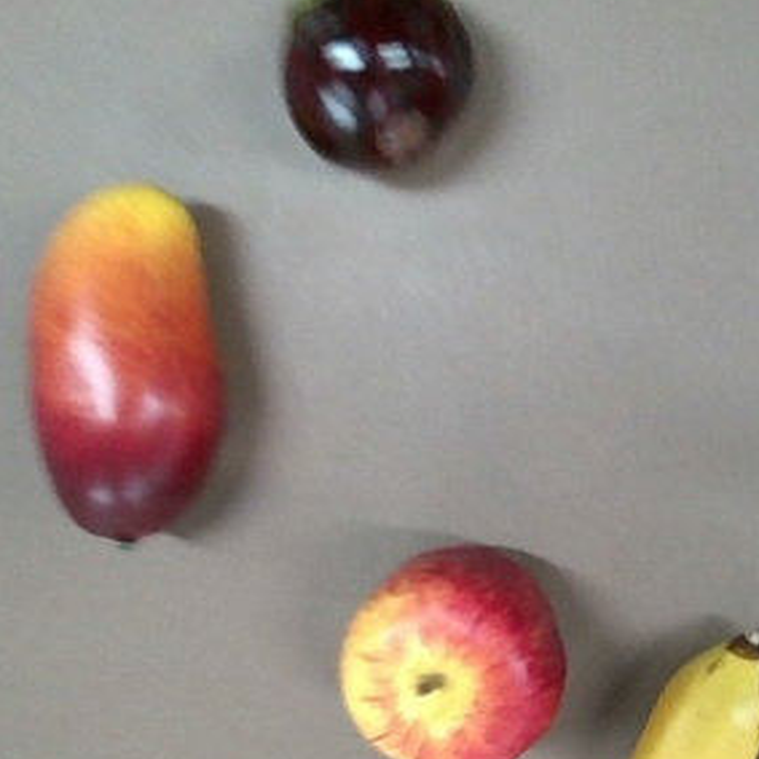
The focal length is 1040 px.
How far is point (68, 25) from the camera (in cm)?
37.9
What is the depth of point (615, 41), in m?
0.34
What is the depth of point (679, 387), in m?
0.35
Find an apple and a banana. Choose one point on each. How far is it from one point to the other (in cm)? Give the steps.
Apple: at (454, 647), depth ≈ 31.6 cm
Banana: at (698, 746), depth ≈ 33.4 cm
Offset in the image plane ≈ 8.6 cm
Depth offset = 33.4 − 31.6 = 1.8 cm
Straight-line distance = √(offset in the image plane² + depth offset²) = √(8.6² + 1.8²) = 8.8 cm
